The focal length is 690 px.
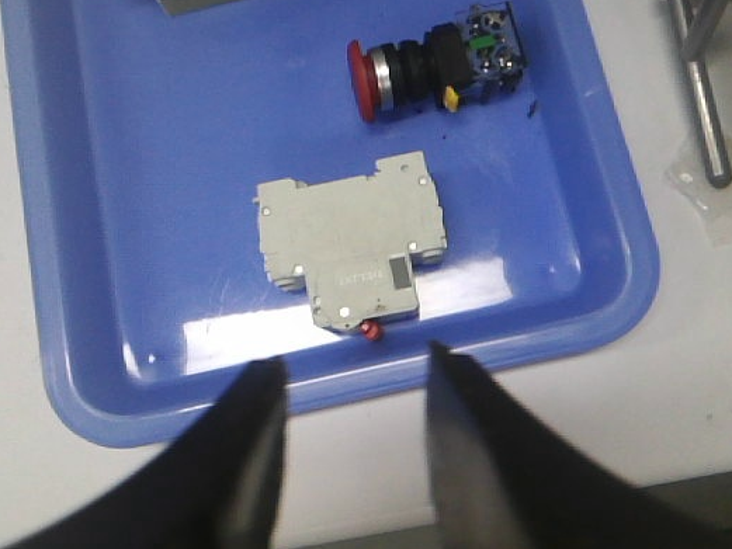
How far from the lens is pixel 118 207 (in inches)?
13.27

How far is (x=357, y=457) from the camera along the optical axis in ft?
1.03

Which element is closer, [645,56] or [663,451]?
[663,451]

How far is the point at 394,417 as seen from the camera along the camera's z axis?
0.32 m

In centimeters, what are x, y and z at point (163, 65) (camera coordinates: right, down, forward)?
(-10.3, -10.7, 34.7)

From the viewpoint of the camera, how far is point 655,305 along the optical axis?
0.32 metres

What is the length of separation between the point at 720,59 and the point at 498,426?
0.31 meters

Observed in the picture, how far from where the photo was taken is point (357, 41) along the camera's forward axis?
0.31 metres

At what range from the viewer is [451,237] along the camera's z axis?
12.77 inches

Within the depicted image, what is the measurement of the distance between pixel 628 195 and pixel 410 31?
5.30 inches

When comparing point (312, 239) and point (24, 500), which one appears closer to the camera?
point (312, 239)

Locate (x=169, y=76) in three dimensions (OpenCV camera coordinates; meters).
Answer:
(-0.100, -0.101, 0.346)

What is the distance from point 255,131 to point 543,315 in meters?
0.16

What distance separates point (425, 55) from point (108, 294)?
0.609 feet

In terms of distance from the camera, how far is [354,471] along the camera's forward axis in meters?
0.31

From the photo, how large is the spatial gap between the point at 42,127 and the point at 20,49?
1.63 inches

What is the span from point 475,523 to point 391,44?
26.4cm

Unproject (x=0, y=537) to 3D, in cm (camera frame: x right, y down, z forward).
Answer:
(-16.7, 12.0, 32.2)

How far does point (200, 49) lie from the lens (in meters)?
0.35

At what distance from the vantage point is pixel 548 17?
1.025 feet

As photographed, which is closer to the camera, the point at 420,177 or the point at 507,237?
the point at 420,177
